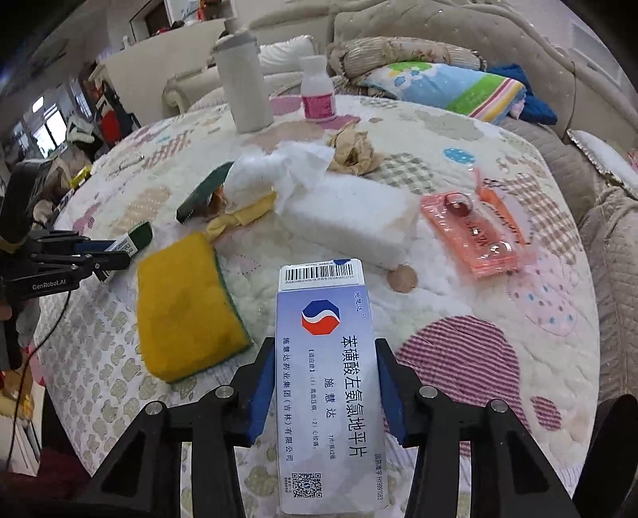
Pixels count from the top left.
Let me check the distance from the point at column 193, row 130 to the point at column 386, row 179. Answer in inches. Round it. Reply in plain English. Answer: The Euclidean distance from the point at column 193, row 130 to the point at column 386, row 179 measures 17 in.
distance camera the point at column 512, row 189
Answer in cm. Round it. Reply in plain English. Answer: Along the camera's viewing axis, the point at column 512, row 189 is 20 cm out.
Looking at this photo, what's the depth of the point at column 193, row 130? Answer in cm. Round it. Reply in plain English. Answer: Seen from the camera, the point at column 193, row 130 lies at a depth of 40 cm.
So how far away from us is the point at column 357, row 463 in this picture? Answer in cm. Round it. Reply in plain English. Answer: Along the camera's viewing axis, the point at column 357, row 463 is 8 cm out.
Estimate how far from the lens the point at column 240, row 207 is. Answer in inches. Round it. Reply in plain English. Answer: The point at column 240, row 207 is at a depth of 7 in.
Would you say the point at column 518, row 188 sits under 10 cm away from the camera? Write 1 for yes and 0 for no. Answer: 0
